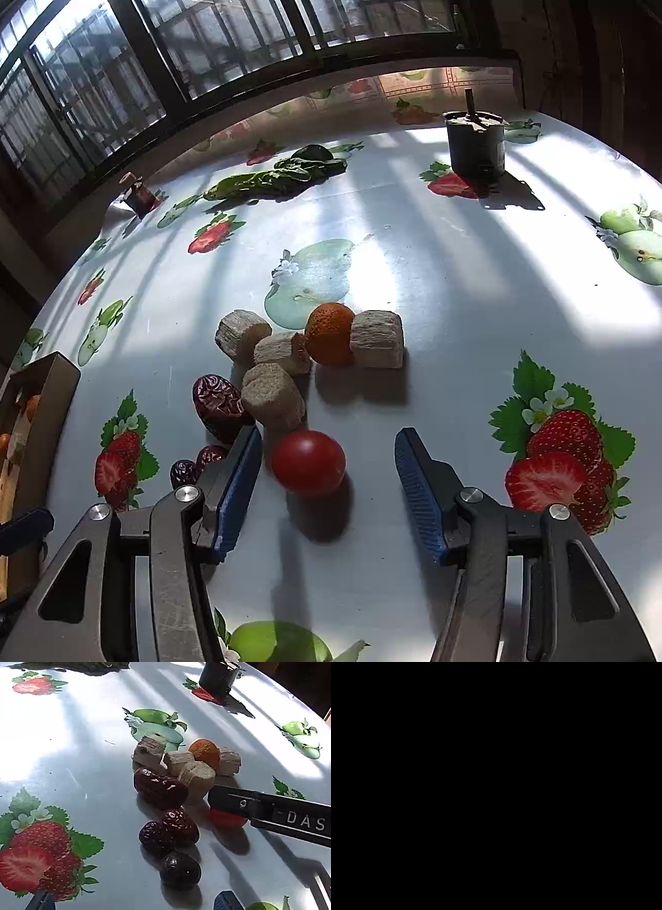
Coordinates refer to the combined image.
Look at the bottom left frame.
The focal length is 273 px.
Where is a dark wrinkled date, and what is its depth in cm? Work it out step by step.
Position in the image: (156, 838)
Opposite edges: (146, 850), (168, 828)
Span in the image = sqrt((168 - 146)**2 + (850 - 828)**2) = 31 px
Actual span ~ 2.1 cm
Depth = focal length * actual span / span in the image = 273 * 2.1 / 31 = 18.5 cm
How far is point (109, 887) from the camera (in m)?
0.169
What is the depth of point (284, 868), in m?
0.208
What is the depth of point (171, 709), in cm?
33.4
